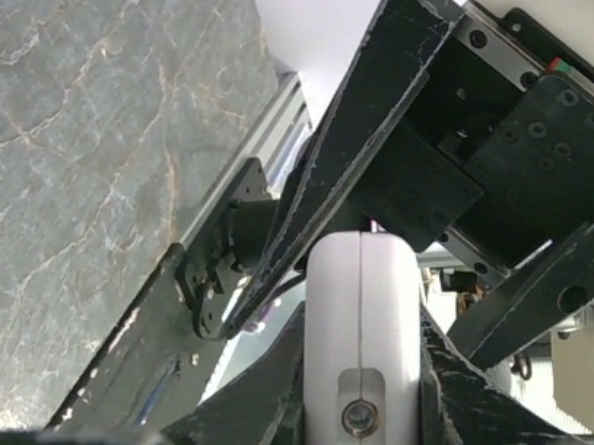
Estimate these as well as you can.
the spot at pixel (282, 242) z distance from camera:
19 centimetres.
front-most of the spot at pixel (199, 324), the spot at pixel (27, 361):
The spot at pixel (27, 361).
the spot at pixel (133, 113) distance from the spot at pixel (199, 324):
18 centimetres.
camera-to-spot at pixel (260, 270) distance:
20 centimetres.
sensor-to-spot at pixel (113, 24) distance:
46 centimetres.
